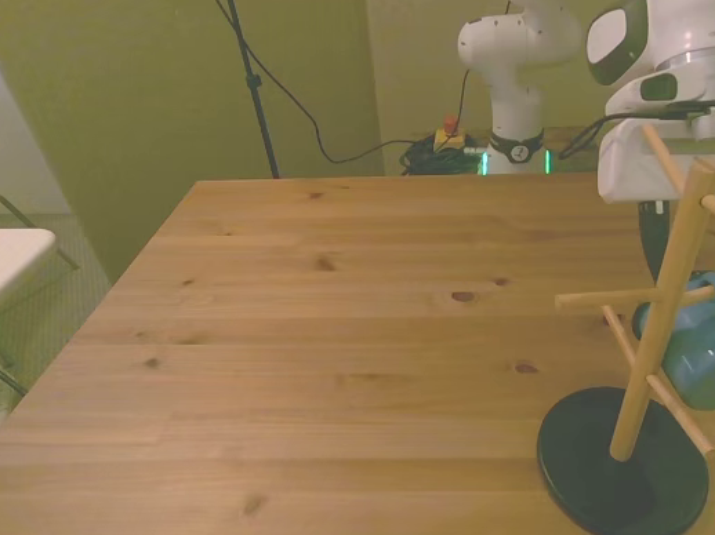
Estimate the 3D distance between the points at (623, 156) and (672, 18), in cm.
13.3
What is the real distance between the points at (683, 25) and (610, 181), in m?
0.151
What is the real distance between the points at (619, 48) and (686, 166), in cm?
14.0
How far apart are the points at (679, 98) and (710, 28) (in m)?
0.065
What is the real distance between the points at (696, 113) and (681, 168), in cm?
5.1
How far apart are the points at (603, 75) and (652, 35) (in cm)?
7.0
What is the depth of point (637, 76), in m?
0.554
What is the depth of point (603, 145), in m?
0.486
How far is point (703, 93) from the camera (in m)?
0.453
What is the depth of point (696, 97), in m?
0.455
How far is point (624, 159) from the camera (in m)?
0.468
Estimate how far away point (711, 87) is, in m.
0.453
